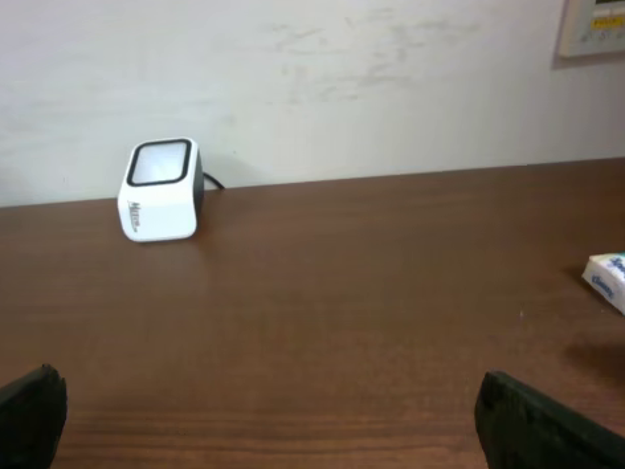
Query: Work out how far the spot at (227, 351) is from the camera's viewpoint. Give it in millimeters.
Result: Roughly 340 millimeters.
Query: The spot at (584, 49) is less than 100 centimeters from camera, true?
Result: Yes.
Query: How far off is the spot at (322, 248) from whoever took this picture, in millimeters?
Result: The camera is 470 millimeters from the spot at (322, 248).
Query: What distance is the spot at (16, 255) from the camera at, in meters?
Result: Somewhere near 0.493 meters.
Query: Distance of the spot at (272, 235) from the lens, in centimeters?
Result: I'd say 49.9 centimeters.
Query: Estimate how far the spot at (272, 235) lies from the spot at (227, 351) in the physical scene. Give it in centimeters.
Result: ~18.6 centimeters
